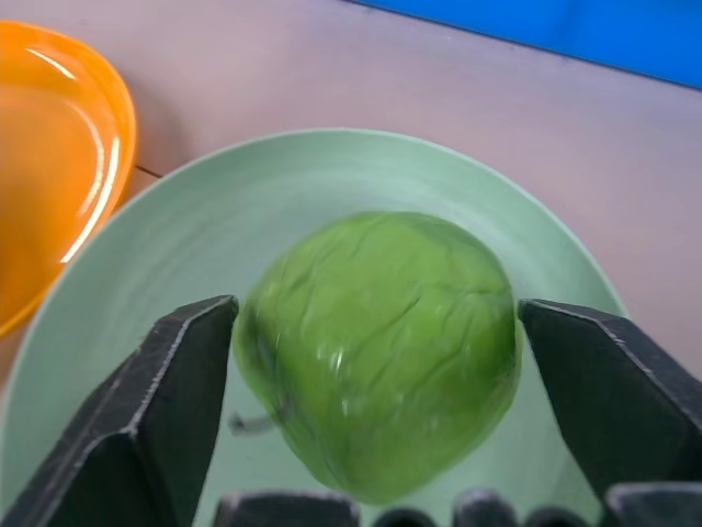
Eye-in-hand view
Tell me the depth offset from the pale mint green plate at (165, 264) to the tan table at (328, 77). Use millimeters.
73
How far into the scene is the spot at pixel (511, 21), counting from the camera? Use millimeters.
239
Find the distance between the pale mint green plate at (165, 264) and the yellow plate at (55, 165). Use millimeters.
86
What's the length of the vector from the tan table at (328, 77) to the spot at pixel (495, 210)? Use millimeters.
123
